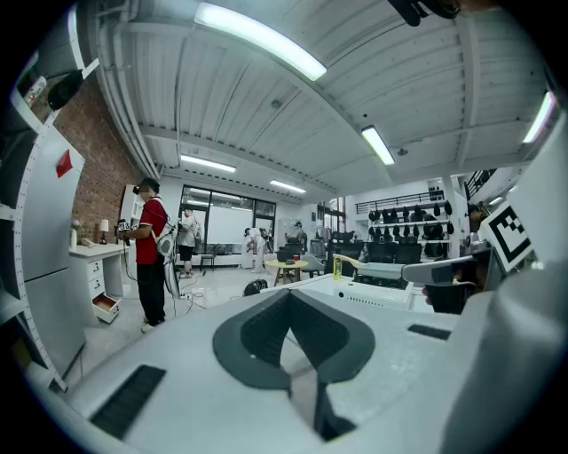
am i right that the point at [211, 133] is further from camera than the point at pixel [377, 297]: yes
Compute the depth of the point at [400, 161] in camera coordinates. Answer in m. Somewhere near 2.39m.
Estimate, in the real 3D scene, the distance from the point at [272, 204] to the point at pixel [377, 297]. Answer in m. Estimated: 5.05m.
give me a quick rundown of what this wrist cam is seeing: Wide fisheye view of a big white-ceilinged workspace with strip lights, a brick wall on the left and dark-framed windows at the back. Someone in a red top and dark pants stands by a white desk on the left, with more people further back. Dark gripper jaws fill the bottom center, and there's a black-and-white square marker on the right.
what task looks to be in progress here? unclear, the gripper isn't visibly handling anything
